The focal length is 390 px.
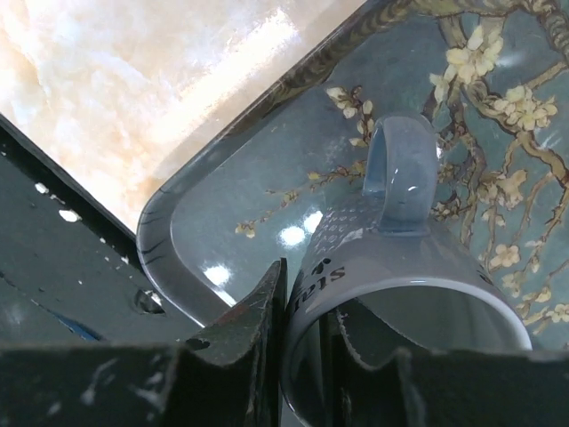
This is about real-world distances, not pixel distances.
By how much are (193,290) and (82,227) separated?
6.7cm

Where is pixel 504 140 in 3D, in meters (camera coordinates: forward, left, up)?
(0.167, -0.100, 0.033)

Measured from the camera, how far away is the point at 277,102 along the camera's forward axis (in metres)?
0.163

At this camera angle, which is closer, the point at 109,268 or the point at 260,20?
the point at 260,20

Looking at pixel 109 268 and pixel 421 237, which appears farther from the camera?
pixel 109 268

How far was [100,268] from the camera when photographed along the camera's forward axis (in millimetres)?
223

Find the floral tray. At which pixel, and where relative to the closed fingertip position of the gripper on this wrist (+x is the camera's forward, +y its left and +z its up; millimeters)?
(160,240), offset (54, 71, 8)

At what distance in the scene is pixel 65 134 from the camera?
0.191m

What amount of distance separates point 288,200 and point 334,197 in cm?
2.3

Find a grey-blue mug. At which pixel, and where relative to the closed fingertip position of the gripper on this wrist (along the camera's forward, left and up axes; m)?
(400,267), offset (-0.054, -0.021, 0.008)

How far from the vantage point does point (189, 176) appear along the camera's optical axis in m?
0.180

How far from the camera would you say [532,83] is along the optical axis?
0.155 metres

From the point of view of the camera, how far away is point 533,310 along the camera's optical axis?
209 millimetres

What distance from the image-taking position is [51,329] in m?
0.242

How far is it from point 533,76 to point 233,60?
12.9 centimetres

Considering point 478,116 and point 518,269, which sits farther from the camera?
point 518,269

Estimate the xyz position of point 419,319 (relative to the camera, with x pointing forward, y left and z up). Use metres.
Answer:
(0.144, -0.052, -0.041)

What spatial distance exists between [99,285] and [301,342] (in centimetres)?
16.6

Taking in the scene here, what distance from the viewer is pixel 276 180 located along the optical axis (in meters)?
0.187
